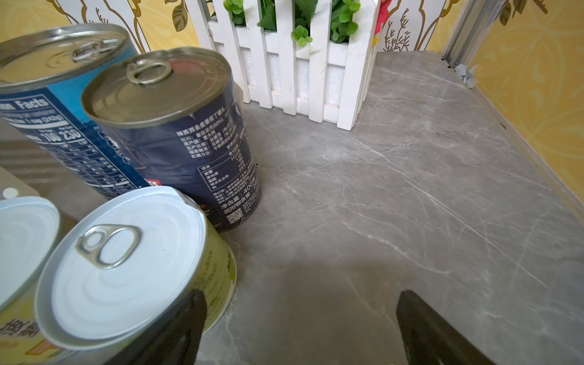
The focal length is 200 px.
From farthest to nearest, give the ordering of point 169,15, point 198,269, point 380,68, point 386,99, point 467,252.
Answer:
point 169,15
point 380,68
point 386,99
point 467,252
point 198,269

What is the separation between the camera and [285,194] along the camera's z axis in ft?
0.65

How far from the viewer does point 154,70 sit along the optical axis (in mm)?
120

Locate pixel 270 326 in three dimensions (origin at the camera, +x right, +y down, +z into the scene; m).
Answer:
(-0.018, 0.089, 0.138)

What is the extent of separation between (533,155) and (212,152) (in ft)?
1.20

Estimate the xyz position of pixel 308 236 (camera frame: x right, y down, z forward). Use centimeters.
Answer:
(1.0, 4.2, 17.5)

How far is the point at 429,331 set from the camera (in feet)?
0.24

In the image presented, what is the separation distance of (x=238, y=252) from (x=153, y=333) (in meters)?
0.10

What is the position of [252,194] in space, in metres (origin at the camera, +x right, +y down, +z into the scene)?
(-0.037, 0.009, 0.174)

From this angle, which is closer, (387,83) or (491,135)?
(491,135)

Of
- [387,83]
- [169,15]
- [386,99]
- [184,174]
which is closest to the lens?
[184,174]

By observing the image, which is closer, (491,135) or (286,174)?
(286,174)

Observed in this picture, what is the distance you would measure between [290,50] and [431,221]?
208 millimetres

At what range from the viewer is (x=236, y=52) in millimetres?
244

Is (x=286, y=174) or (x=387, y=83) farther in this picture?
(x=387, y=83)

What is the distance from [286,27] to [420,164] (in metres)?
0.19

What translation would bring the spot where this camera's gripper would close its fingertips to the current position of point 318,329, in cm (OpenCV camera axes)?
(1.4, 4.0, 4.1)

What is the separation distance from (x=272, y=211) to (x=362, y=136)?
0.462 feet

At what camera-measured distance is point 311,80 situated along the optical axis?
230mm

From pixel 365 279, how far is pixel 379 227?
0.04 meters

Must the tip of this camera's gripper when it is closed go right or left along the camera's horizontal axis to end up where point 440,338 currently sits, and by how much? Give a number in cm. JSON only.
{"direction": "right", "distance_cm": 4.7}

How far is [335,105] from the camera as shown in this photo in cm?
24.7

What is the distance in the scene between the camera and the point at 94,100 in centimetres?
10.6

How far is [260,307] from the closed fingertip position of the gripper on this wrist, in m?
0.06

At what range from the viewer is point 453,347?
0.208 feet

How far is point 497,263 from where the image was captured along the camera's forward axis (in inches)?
6.38

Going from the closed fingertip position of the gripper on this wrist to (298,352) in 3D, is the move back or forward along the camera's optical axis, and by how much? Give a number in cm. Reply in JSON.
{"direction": "forward", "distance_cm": 3.4}
